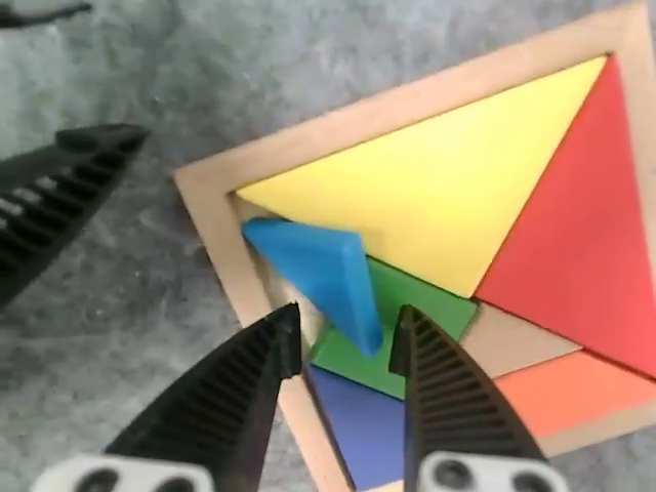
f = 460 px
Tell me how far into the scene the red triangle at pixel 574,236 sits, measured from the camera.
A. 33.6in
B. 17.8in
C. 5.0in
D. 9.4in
C
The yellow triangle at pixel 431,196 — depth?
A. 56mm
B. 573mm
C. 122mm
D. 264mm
C
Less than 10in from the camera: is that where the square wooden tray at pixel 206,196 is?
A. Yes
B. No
A
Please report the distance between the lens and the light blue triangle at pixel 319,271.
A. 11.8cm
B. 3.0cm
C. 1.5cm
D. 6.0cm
A
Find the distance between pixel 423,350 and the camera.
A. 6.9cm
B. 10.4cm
B
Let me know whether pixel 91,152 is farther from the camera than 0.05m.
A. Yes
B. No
A
